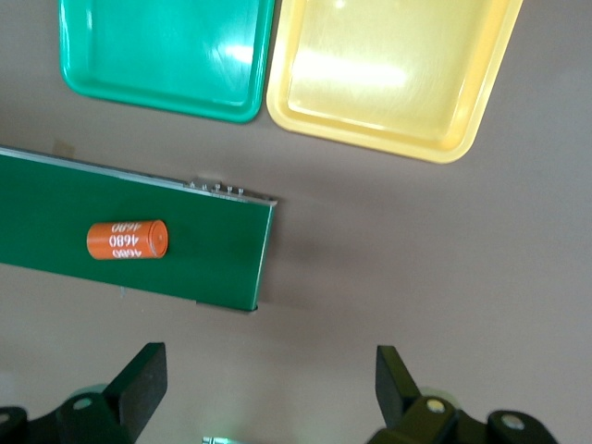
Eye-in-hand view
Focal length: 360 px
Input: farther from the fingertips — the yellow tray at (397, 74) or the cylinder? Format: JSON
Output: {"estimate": "yellow tray"}
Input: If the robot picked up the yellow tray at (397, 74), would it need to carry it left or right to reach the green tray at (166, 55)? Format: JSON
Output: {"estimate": "left"}
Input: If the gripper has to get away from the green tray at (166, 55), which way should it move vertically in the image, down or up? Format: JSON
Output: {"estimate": "down"}
